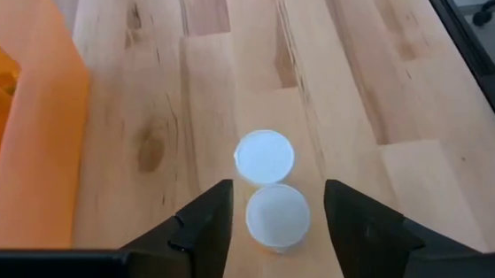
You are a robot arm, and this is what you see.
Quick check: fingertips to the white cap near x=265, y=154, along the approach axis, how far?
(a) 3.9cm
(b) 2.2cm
(b)
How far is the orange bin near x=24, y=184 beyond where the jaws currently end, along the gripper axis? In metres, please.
0.022m
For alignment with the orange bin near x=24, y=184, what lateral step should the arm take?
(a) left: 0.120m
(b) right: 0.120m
(a)
